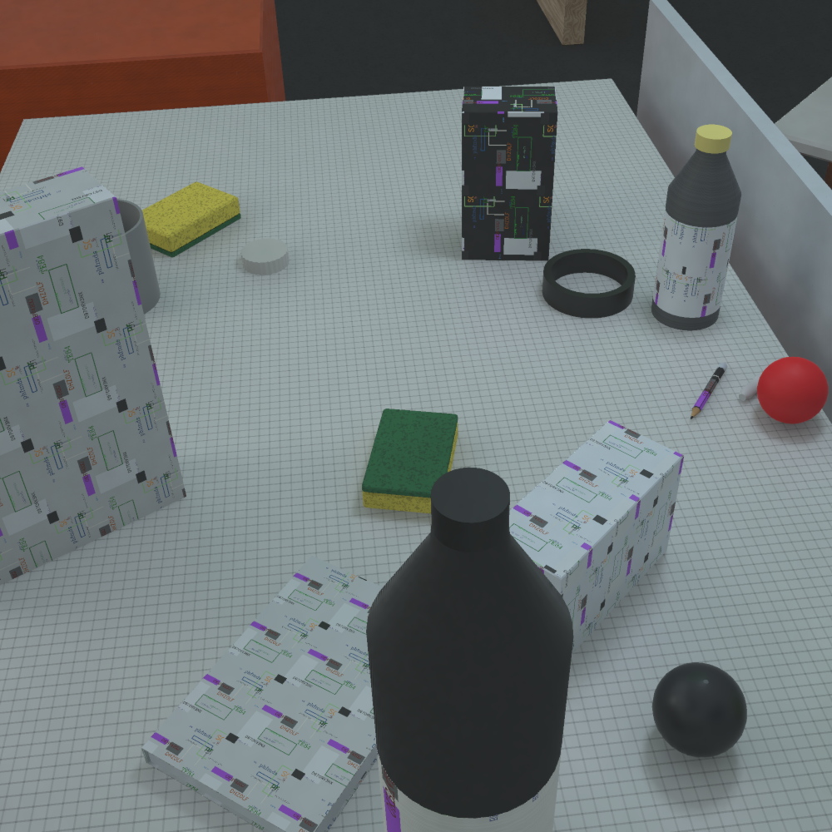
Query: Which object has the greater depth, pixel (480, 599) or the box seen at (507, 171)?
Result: The box seen at (507, 171).
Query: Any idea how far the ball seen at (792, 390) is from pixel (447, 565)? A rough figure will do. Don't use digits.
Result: Five hundred fifty millimetres.
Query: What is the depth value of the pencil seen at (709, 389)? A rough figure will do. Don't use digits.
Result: Nine hundred twenty-two millimetres.
